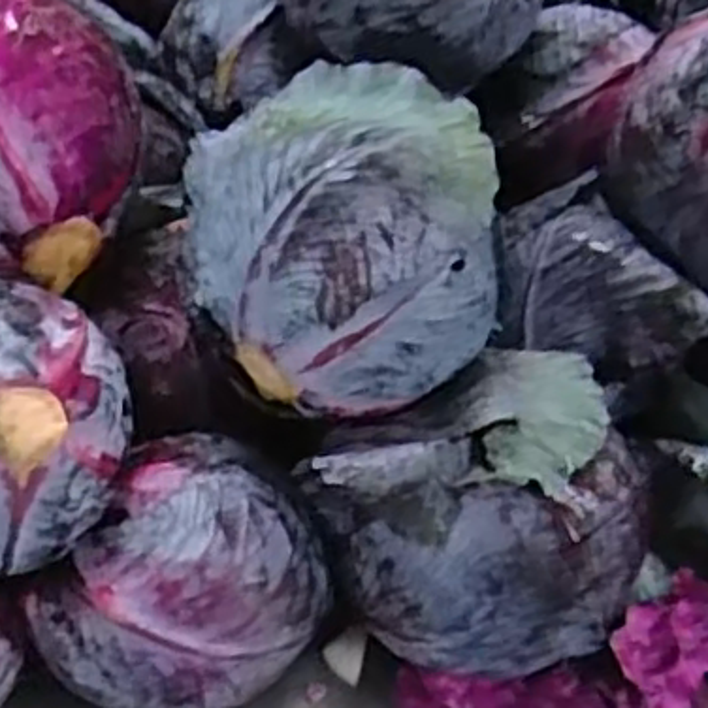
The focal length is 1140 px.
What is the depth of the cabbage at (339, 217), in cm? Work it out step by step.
Edge pixels: (339, 65), (339, 417)
Real span ≈ 14.8 cm
Apparent span = 417 - 65 = 352 px
Depth = focal length * real span / apparent span = 1140 * 14.8 / 352 = 47.9 cm
